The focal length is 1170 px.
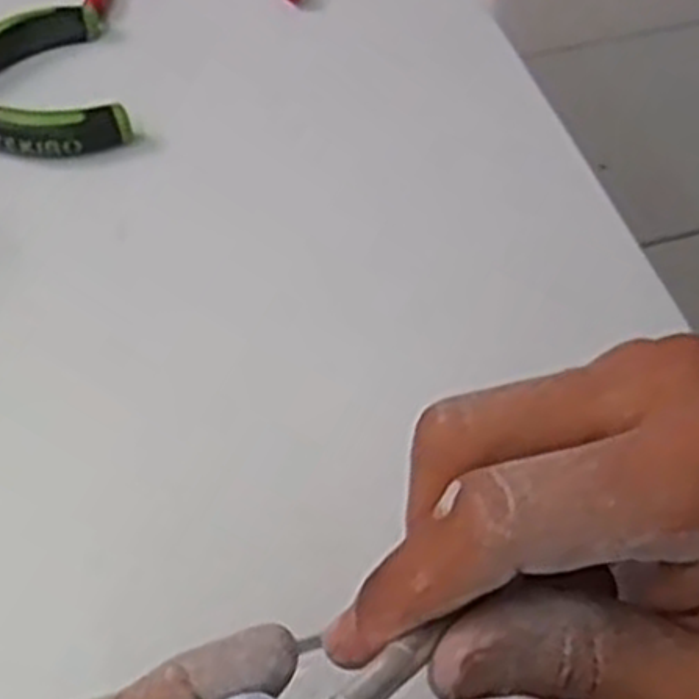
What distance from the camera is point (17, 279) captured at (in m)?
0.386

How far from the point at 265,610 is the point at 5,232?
0.550 ft

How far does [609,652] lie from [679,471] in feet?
0.145

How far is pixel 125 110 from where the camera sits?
0.434m

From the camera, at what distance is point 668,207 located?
1.397 m

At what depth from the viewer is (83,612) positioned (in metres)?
0.318

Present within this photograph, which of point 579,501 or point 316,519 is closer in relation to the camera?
point 579,501

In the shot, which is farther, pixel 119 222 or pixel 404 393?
pixel 119 222

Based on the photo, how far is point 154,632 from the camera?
31.4 cm

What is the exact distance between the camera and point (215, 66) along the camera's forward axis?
1.484ft

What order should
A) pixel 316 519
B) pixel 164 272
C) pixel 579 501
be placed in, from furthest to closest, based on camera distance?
1. pixel 164 272
2. pixel 316 519
3. pixel 579 501

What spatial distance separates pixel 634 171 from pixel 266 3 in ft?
3.344

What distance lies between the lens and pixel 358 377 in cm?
36.0

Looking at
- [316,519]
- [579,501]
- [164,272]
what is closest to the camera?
[579,501]

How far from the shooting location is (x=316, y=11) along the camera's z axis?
0.476m

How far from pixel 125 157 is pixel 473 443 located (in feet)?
0.727

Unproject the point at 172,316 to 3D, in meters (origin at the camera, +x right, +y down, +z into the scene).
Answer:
(-0.057, -0.011, 0.375)

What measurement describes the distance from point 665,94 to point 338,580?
1.308 m

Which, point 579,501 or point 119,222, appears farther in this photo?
point 119,222

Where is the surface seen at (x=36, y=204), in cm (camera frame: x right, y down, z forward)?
(-10.8, -5.0, 40.7)

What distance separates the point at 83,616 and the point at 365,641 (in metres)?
0.104

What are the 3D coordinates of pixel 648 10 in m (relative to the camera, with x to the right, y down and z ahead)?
(0.449, -0.510, 1.739)

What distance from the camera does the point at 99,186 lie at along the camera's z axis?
41.1 cm
